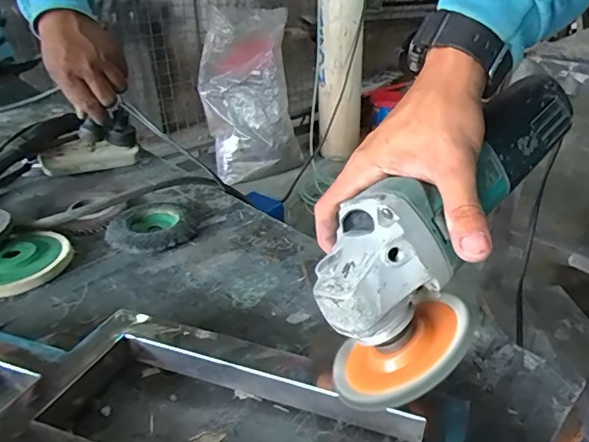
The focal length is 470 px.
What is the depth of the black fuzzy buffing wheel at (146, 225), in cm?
52.0
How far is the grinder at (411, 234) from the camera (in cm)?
31.5
